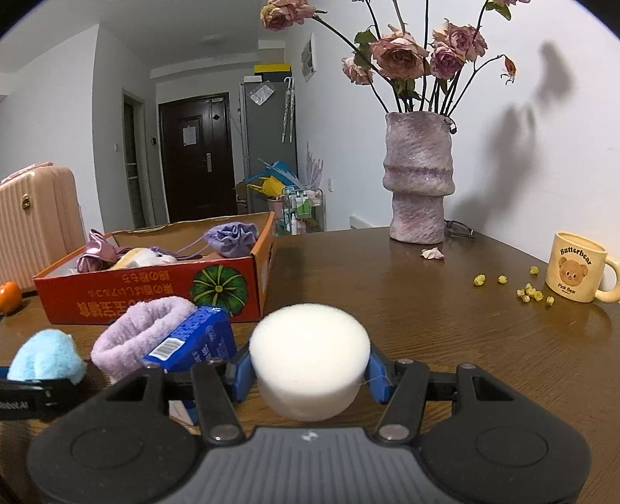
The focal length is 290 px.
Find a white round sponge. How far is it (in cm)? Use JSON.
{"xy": [309, 358], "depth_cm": 11.1}
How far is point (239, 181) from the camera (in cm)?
442.6
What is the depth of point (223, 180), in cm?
434.8
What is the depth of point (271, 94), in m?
2.48
